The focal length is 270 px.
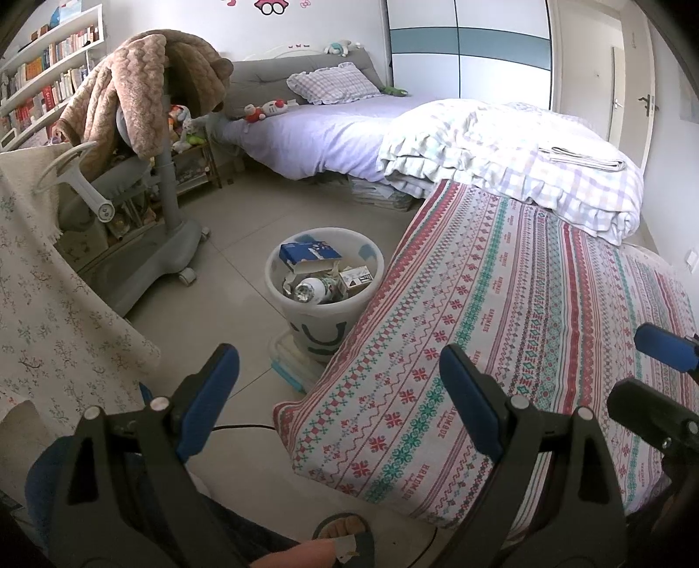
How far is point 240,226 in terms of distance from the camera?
1.073 meters

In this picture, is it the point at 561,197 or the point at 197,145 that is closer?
the point at 561,197

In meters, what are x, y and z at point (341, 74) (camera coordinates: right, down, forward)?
(0.012, -1.428, 1.493)

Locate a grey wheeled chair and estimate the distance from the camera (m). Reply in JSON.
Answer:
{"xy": [169, 193], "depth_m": 0.829}

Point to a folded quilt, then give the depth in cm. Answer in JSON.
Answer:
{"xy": [524, 148], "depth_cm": 41.3}

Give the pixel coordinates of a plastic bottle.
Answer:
(313, 290)

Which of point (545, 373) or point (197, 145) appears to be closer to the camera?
point (545, 373)

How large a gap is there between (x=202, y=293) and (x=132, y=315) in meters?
0.300

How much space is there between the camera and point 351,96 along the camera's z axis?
4.930ft

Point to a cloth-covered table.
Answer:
(53, 306)

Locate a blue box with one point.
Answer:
(308, 253)

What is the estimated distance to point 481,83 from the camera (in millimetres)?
1626

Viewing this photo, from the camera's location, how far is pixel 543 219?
44.7 centimetres

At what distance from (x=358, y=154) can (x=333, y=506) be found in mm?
923

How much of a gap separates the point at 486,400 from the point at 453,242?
1.280ft

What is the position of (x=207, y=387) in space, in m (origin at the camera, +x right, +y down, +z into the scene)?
(-0.046, 0.038, 0.080)

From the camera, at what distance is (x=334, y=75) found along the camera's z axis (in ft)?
4.825

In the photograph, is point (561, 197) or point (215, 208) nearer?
point (561, 197)

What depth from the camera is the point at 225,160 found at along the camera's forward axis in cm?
149.2

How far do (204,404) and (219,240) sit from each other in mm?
1050

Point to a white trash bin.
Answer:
(326,321)

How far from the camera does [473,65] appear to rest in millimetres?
1533

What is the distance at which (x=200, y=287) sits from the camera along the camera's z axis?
803 millimetres
